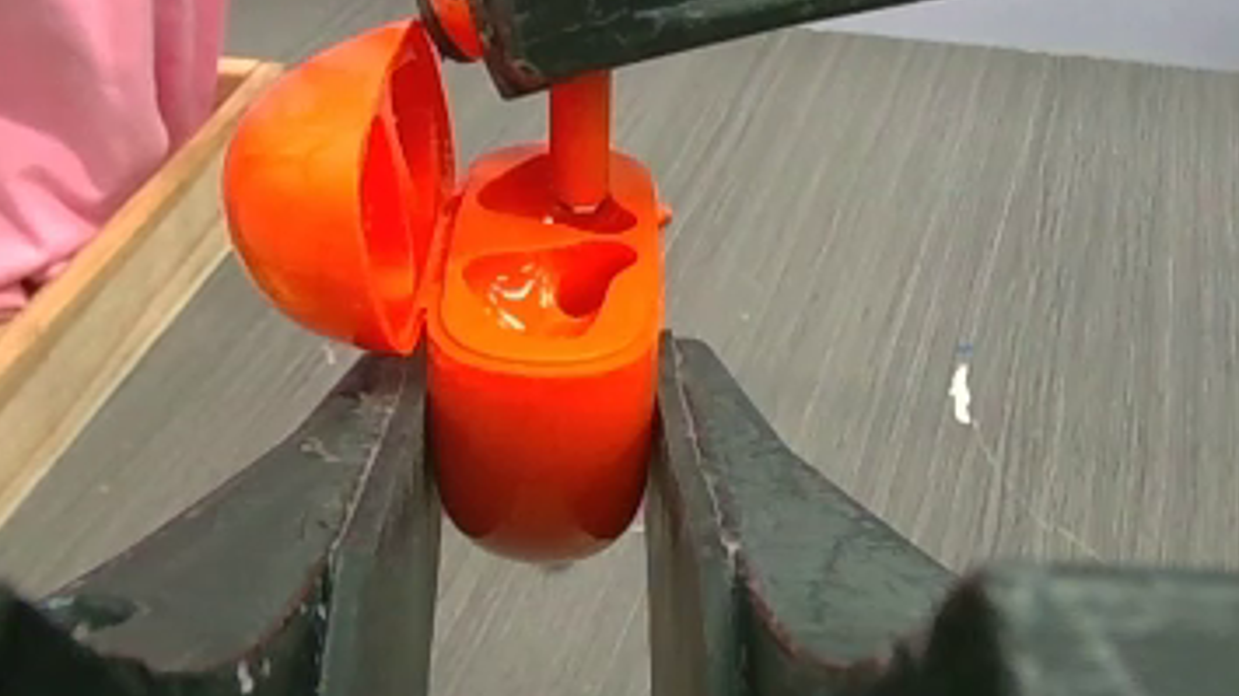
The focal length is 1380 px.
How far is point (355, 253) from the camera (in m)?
0.112
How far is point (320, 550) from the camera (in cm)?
8.5
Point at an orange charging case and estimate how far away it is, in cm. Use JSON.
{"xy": [533, 299], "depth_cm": 12.5}
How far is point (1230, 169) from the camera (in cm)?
61.1
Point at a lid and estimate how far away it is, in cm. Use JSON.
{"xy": [337, 159], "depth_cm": 11.2}
